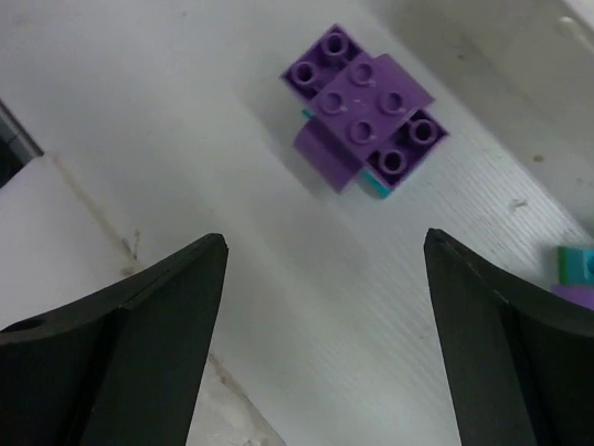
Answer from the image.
If someone blew on the purple brick at (395, 159) from the side facing away from the middle of the photo, which way would it drift in the image, left or right?
[a] right
[b] left
Answer:
b
Suppose someone exchanges the positions of the small teal brick at (582, 266) and the purple brick at (395, 159); where would the purple brick at (395, 159) sit relative to the small teal brick at (582, 266) in the photo, right or left?
[a] left
[b] right
Answer:
b
Sorting detections by x descending, would the small teal brick at (582, 266) come after or before an object sitting exactly at the image centre?
[a] after
[b] before
Answer:
b
